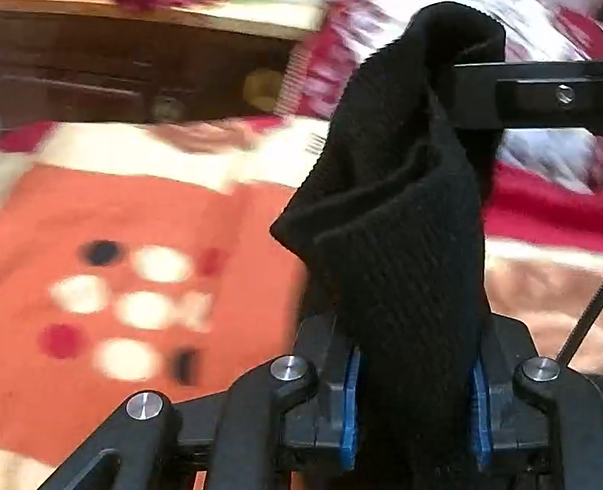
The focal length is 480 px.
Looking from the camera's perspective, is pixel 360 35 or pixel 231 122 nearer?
pixel 231 122

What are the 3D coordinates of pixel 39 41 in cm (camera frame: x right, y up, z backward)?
(-53.1, 35.2, -75.9)

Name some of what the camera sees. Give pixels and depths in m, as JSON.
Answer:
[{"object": "black knit pants", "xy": [402, 235], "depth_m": 0.085}]

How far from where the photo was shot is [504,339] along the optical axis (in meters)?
0.09

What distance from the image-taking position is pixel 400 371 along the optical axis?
88 millimetres

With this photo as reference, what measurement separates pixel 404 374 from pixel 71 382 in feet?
0.81

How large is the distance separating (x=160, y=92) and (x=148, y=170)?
47.5 cm

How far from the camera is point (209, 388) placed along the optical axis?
0.26 meters

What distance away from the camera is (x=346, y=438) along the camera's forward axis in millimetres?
73

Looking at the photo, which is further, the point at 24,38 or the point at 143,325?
the point at 24,38

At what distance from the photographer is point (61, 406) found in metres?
0.25

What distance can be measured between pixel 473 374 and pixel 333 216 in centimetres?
4.3

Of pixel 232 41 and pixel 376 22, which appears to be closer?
pixel 376 22

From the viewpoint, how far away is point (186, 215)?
36.9 centimetres

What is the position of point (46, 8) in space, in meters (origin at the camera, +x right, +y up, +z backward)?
(-0.493, 0.391, -0.699)

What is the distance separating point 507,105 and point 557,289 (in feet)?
0.96

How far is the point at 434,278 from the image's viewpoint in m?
0.09

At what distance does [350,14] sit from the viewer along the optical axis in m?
0.60
